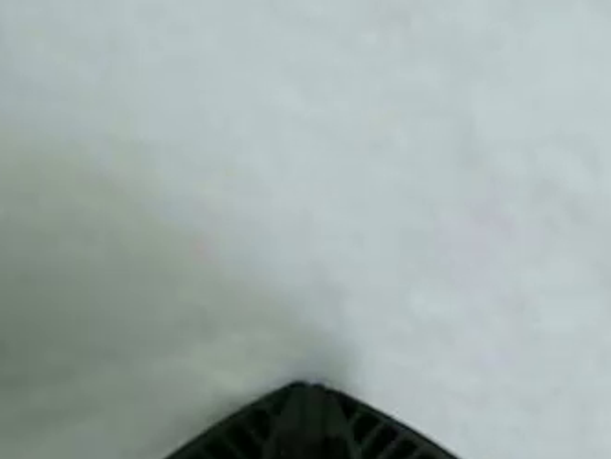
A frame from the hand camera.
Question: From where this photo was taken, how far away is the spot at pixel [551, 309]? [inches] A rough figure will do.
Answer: Maybe 5 in.

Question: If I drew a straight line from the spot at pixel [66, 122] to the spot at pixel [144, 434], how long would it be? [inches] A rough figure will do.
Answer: Somewhere around 2 in.

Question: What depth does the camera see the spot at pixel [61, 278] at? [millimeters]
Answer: The camera is 128 mm from the spot at pixel [61, 278].

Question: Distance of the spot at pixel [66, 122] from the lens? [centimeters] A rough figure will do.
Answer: 12 cm from the camera.

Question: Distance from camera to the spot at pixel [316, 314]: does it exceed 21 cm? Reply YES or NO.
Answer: NO

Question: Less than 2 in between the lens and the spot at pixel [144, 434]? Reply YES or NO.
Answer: NO

